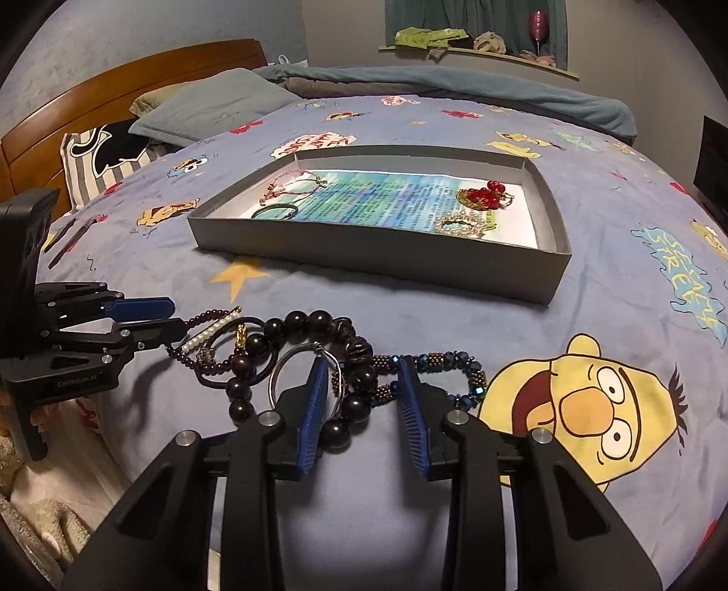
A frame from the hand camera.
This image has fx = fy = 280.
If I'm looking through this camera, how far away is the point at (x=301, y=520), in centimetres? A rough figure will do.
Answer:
9 cm
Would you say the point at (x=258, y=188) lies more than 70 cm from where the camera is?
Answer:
no
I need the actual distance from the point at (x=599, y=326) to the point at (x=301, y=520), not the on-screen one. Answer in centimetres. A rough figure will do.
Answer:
18 cm
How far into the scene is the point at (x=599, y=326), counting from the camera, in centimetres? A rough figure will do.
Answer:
12 cm
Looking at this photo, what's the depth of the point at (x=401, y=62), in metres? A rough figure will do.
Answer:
1.64 m
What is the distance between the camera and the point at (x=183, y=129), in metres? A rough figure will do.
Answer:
0.65 m
